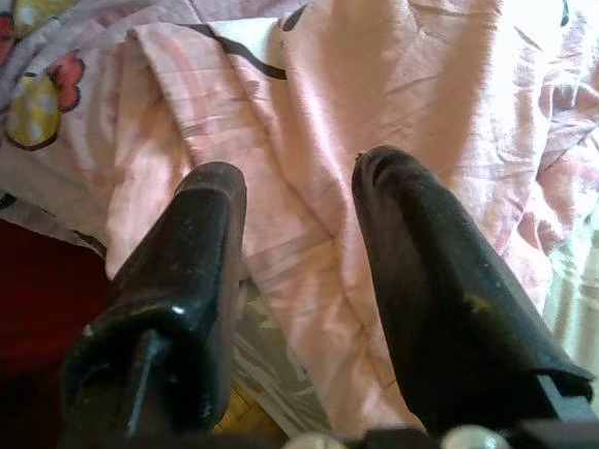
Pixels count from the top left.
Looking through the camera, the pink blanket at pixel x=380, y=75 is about 25.9 cm away.
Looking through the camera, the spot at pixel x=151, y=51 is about 28.9 cm away.
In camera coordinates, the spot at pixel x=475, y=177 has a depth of 22.4 cm.
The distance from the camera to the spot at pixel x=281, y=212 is 26.4 cm.
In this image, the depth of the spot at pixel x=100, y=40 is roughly 31.6 cm.
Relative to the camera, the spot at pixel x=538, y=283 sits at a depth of 23.2 cm.
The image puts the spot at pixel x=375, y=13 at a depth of 26.8 cm.
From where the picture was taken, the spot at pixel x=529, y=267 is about 23.4 cm away.
